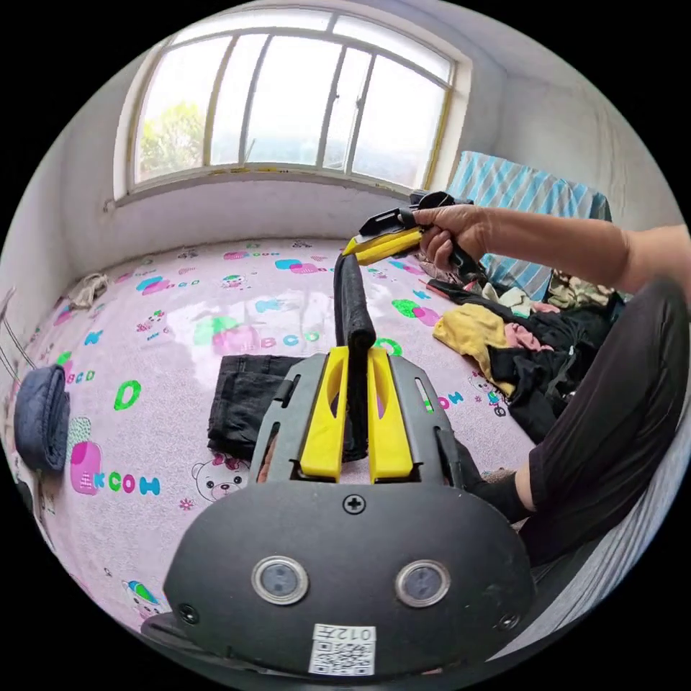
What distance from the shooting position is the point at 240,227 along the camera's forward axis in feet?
3.467

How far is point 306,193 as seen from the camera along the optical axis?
42.02 inches

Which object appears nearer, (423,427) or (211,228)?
(423,427)

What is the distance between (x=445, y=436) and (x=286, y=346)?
0.479 meters

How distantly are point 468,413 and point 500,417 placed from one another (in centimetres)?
12.1

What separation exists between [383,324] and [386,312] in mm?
79

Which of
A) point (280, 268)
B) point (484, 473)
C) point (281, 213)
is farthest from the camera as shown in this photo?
point (281, 213)

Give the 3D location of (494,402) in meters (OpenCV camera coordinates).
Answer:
(0.432, 0.152, 0.491)

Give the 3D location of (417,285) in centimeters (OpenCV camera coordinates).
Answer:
(35.9, -33.8, 98.4)

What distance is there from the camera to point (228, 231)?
3.407 feet

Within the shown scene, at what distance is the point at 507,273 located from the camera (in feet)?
3.307

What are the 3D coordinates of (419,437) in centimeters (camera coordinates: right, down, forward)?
(2.8, 3.3, 7.1)

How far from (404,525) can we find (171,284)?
3.372 feet

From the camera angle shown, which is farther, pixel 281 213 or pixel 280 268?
pixel 281 213

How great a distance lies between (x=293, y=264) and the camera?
0.912 metres

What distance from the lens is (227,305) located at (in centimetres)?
59.4

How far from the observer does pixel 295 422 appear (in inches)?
2.99

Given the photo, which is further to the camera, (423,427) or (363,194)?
(363,194)

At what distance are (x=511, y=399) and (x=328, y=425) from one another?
0.677m

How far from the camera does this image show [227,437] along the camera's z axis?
10.80 inches

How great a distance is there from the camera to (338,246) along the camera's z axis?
1.251 meters

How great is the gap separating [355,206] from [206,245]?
1.048 m

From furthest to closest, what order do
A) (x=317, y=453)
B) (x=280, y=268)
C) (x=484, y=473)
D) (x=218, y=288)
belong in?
(x=280, y=268)
(x=218, y=288)
(x=484, y=473)
(x=317, y=453)
